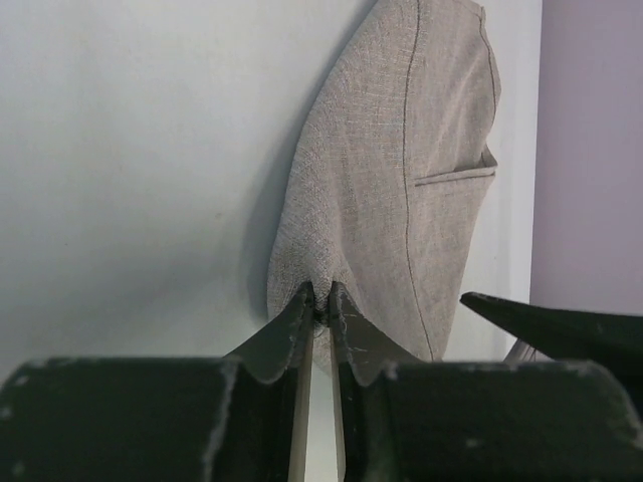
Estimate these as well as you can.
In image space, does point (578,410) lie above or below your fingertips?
below
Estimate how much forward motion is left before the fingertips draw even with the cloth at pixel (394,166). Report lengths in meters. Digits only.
0.098
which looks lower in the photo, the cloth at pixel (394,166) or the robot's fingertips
the robot's fingertips
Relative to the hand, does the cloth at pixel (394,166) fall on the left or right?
right
